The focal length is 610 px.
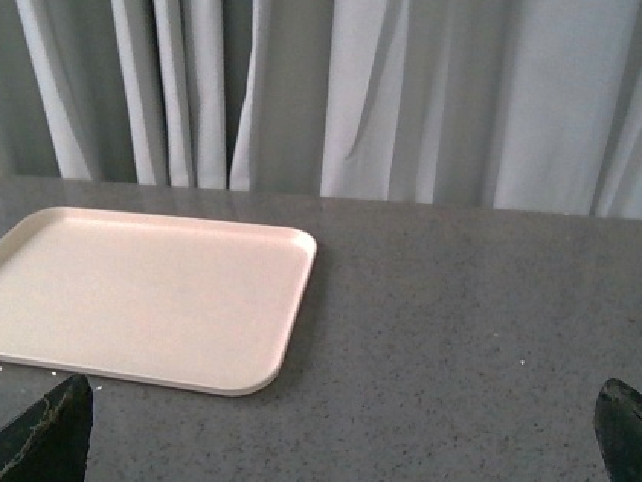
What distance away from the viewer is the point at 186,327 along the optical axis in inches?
19.30

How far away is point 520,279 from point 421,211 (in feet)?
0.500

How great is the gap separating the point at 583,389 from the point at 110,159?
0.578 meters

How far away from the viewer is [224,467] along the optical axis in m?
0.372

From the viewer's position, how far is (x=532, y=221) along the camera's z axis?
660 mm

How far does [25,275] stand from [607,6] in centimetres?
56.8

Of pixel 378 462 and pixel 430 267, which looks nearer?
pixel 378 462

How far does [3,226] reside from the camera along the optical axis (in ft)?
2.074

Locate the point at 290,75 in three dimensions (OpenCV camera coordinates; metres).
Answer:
(-0.032, -0.172, 0.635)

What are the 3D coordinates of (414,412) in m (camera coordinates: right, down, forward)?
(0.063, 0.118, 0.415)

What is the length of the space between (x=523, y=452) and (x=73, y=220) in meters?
0.495

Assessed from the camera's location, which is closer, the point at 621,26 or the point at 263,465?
the point at 263,465

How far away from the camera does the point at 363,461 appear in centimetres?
37.8

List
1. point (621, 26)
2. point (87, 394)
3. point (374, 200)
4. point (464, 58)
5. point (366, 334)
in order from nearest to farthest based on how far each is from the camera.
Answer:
point (87, 394) → point (366, 334) → point (621, 26) → point (464, 58) → point (374, 200)

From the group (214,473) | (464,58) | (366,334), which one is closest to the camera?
(214,473)

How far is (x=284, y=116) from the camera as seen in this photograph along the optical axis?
0.666m

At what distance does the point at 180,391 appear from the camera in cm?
42.8

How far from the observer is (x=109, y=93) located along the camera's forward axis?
2.280 feet

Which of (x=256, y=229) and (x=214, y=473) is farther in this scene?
(x=256, y=229)

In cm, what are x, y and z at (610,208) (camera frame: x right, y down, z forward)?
(30.3, -3.4, 64.9)

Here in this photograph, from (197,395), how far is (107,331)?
109 millimetres

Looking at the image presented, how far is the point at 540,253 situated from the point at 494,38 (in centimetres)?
21.2

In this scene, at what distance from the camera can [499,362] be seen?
1.517ft
